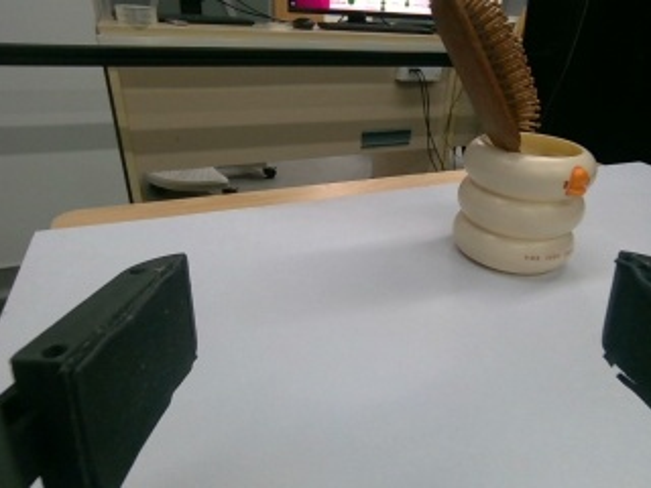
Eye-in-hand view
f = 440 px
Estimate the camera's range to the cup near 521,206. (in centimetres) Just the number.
32.9
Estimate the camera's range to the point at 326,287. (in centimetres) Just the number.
33.6
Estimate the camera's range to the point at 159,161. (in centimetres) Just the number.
144.1
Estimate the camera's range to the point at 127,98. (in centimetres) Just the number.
131.3
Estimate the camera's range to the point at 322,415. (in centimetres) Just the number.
22.9
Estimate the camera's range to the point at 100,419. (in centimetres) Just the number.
6.5
